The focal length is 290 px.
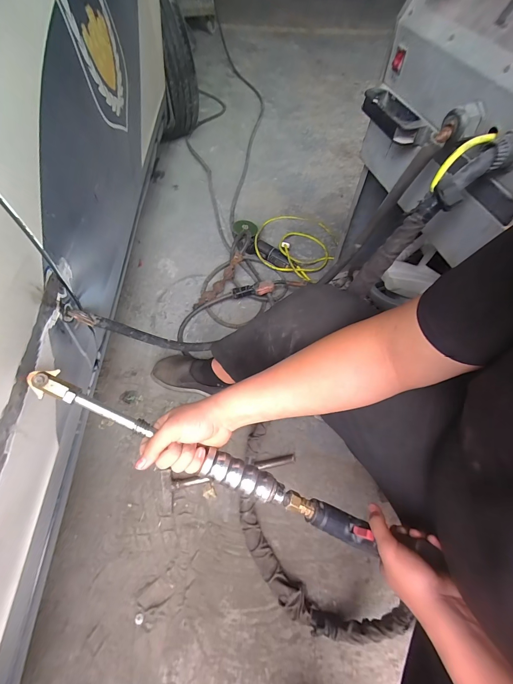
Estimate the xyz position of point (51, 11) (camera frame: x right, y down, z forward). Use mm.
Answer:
(-331, -533, 470)

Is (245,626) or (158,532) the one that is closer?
(245,626)

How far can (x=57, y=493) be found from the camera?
504 millimetres

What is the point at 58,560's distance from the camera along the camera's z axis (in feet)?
2.231

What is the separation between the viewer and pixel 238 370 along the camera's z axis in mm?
681

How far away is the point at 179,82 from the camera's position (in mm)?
1340

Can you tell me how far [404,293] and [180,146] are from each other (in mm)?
1417

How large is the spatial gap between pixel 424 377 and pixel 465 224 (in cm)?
28.8

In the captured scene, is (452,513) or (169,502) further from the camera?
(169,502)

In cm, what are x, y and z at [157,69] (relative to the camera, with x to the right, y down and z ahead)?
(-35.6, -98.2, 105.1)

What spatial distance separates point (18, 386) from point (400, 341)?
18.62 inches

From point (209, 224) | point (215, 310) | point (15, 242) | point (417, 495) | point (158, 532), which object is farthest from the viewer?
point (209, 224)

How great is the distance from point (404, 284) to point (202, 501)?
2.450 ft

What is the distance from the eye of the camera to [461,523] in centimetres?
31.3

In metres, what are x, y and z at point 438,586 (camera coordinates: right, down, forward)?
(0.208, 0.278, 0.331)

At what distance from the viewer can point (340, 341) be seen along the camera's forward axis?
0.378 m

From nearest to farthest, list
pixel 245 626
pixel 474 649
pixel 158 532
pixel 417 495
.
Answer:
pixel 474 649 < pixel 417 495 < pixel 245 626 < pixel 158 532

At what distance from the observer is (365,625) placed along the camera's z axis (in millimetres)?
593

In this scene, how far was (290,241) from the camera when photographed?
1216mm

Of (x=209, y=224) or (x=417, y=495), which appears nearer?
(x=417, y=495)

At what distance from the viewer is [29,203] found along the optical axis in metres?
0.397

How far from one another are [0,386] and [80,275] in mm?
256

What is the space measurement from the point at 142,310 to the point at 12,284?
26.66 inches
